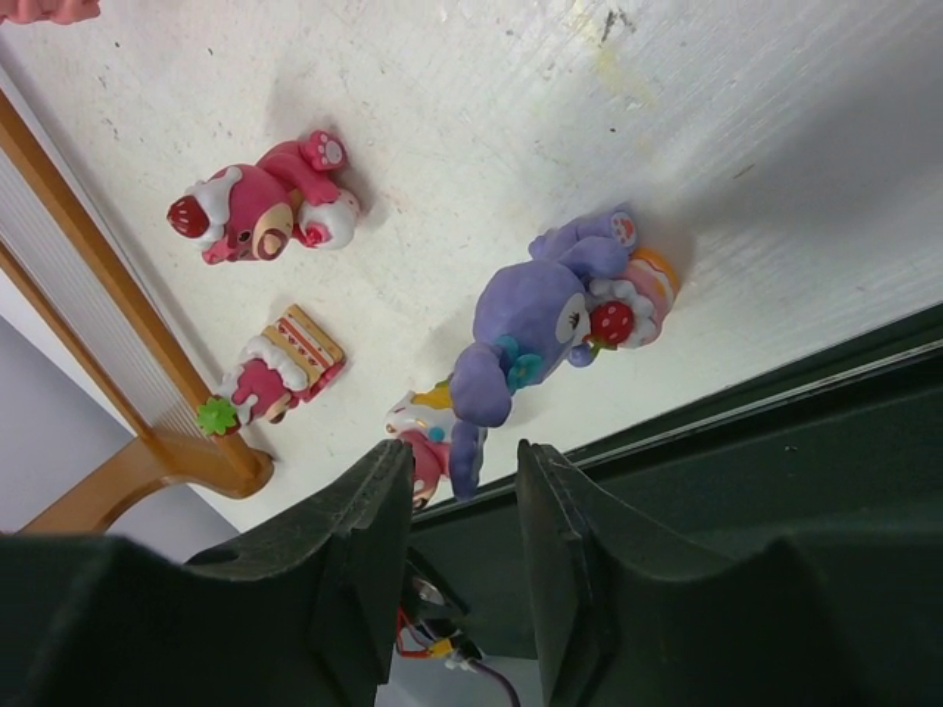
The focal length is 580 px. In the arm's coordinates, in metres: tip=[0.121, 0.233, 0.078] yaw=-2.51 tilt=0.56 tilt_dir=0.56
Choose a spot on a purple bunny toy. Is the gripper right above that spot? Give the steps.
Purple bunny toy: at (532, 317)
Going straight down, the gripper lands at: (578, 268)
Offset right in the image ≈ 0.009 m, after correcting for the viewing angle (in raw pixels, the point is left of the landing spot)
Offset up in the image ≈ 0.028 m, after correcting for the viewing angle (in raw pixels, the point is below the landing spot)
Image right, in the arm's axes = (cos(yaw), sin(yaw)) = (cos(-2.51), sin(-2.51)) = (-0.807, -0.590)
Image up, in the arm's axes = (-sin(yaw), cos(yaw)) = (0.590, -0.807)
Move = offset right × image right + offset up × image up = 0.009 × (-0.807, -0.590) + 0.028 × (0.590, -0.807) = (0.009, -0.028) m
New position = tip + move = (0.121, 0.233) + (0.009, -0.028) = (0.130, 0.205) m
Distance to move = √(0.009² + (-0.028)²) = 0.029 m
Lined up (within 0.02 m)? 0.029 ≥ 0.02, so no
